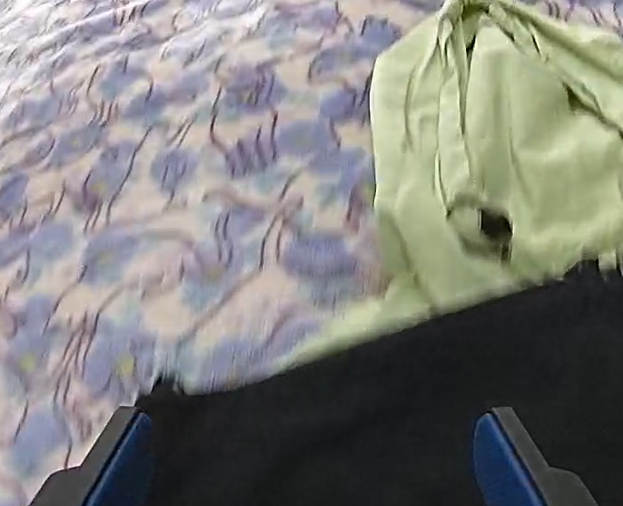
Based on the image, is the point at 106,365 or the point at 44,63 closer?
the point at 106,365

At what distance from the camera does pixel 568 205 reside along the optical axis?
1.030 feet

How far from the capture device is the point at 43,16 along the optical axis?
70.7 cm

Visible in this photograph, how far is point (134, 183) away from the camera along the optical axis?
1.411 feet

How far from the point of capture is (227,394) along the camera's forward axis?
0.29m

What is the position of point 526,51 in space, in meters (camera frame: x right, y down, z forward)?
(0.165, -0.157, 0.389)

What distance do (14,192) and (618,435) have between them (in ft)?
1.61

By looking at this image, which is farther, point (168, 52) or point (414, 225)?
point (168, 52)

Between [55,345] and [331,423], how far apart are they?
0.672 feet

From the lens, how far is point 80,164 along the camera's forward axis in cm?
45.7

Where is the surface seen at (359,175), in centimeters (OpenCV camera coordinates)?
(3.2, -5.2, 37.4)

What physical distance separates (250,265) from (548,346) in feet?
0.61

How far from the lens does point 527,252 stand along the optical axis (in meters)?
0.29

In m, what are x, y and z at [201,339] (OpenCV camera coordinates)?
(-0.067, 0.052, 0.330)

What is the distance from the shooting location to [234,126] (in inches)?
17.30

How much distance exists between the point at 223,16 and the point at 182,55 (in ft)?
0.24

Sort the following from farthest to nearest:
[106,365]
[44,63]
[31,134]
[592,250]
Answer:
[44,63] > [31,134] > [106,365] > [592,250]

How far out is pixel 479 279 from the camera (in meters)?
0.28

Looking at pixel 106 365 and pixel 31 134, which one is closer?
pixel 106 365

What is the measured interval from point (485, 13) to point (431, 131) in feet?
0.51

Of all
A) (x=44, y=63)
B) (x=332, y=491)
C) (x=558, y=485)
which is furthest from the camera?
(x=44, y=63)

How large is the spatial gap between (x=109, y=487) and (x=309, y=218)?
0.29m

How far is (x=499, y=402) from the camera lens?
24.5 centimetres
